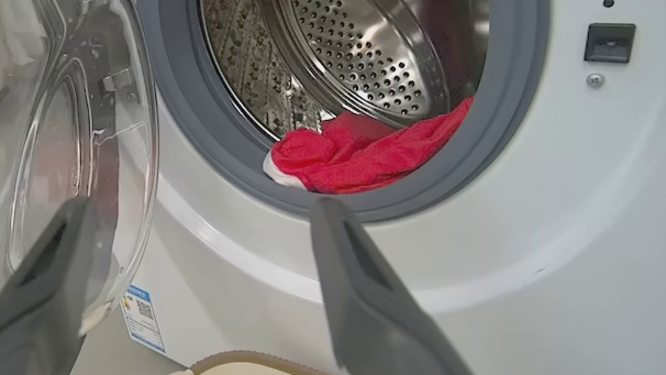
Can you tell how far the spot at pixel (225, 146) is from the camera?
Approx. 21.0 inches.
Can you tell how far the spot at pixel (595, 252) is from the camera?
Approx. 15.4 inches.
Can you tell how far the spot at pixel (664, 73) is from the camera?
Approx. 13.5 inches.
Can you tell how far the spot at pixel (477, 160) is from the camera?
Approx. 16.3 inches.
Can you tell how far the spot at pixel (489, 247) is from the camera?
Approx. 17.5 inches.
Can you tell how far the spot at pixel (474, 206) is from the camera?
Approx. 17.2 inches.
